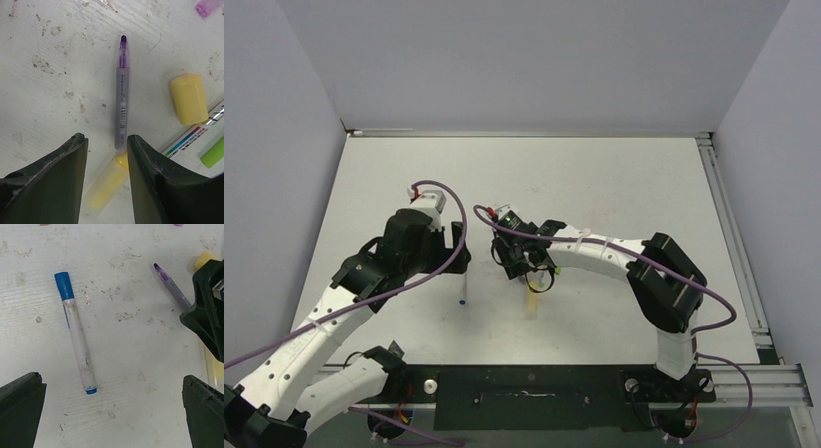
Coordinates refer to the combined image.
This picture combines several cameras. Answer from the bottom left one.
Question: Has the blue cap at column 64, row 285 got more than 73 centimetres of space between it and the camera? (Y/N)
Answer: N.

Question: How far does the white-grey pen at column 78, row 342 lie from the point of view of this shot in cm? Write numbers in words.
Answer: Thirty-two centimetres.

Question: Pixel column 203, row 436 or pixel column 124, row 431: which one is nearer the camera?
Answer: Pixel column 203, row 436.

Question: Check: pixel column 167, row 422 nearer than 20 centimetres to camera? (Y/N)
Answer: N.

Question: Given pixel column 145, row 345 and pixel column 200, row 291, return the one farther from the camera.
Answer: Pixel column 145, row 345.

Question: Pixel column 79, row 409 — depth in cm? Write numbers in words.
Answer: Thirty-two centimetres.

